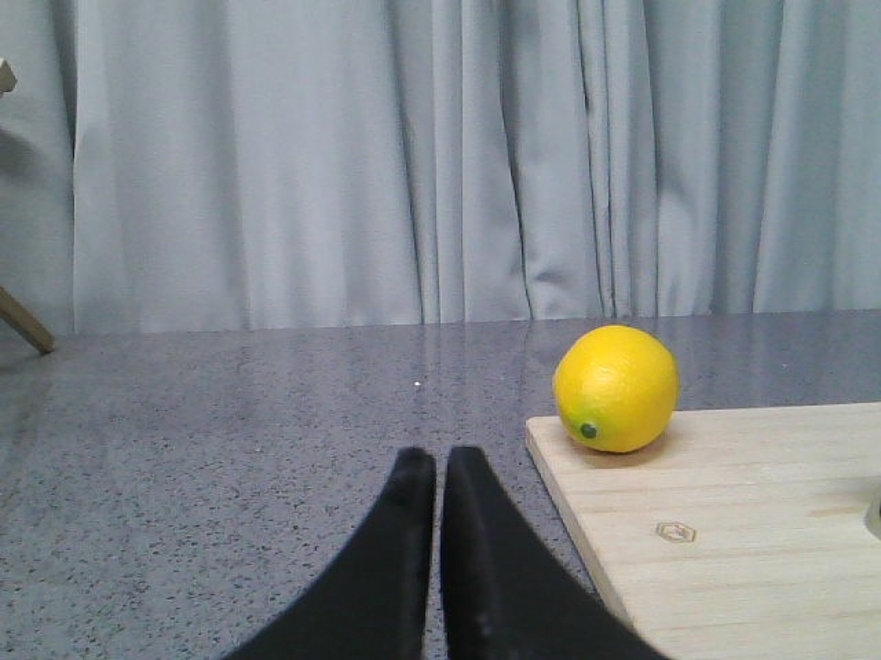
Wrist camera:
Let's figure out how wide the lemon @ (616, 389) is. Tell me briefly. The lemon @ (616, 389) has a width of 0.069 metres.
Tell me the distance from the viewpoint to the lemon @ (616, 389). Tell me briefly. Seen from the camera, the lemon @ (616, 389) lies at a depth of 0.359 metres.
